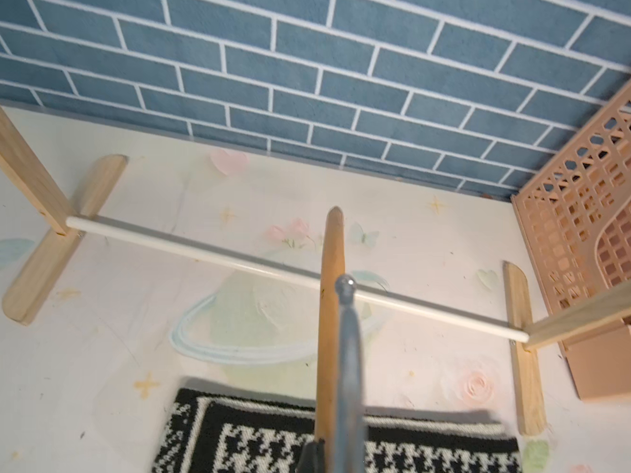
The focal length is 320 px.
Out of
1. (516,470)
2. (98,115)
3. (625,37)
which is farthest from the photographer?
(98,115)

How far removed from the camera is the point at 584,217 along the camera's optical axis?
44.0 cm

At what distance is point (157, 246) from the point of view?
0.406 metres

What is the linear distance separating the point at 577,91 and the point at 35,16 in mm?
669

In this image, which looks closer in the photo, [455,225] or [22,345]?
[22,345]

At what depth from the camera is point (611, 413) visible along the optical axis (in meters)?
0.388

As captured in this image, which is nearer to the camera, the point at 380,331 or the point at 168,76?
the point at 380,331

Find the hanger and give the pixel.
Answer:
(328,313)

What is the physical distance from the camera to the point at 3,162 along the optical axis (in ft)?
0.996

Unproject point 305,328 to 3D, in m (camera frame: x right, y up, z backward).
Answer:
(-0.012, -0.107, -0.385)

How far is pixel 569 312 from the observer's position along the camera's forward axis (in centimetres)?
34.3

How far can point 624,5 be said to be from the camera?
0.346 m

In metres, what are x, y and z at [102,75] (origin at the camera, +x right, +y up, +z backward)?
(-0.280, 0.198, -0.459)

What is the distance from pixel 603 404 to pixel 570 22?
445 mm

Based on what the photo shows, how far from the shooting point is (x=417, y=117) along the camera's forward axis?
0.475 m

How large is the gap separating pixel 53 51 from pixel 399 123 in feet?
1.506

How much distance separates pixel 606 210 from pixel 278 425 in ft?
1.577

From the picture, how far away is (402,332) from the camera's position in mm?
403
